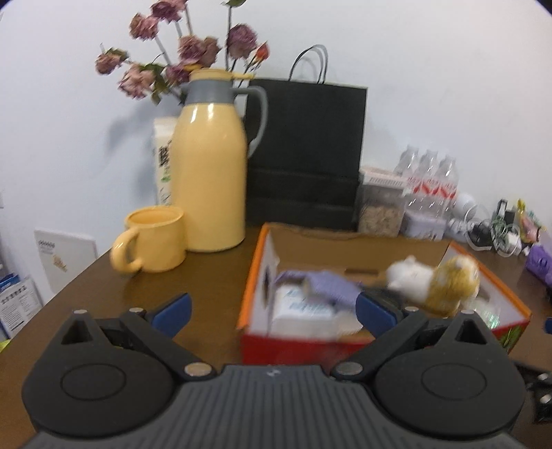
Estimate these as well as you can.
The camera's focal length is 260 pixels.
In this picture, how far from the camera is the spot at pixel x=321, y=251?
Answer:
Estimated at 38.9 cm.
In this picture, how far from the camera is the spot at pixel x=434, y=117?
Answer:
Estimated at 54.6 cm.
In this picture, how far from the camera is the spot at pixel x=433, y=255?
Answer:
Estimated at 38.1 cm.
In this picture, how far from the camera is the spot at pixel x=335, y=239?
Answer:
Estimated at 38.0 cm.
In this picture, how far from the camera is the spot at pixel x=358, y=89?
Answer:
Estimated at 44.5 cm.
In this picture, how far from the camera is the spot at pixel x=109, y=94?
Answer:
Estimated at 57.7 cm.
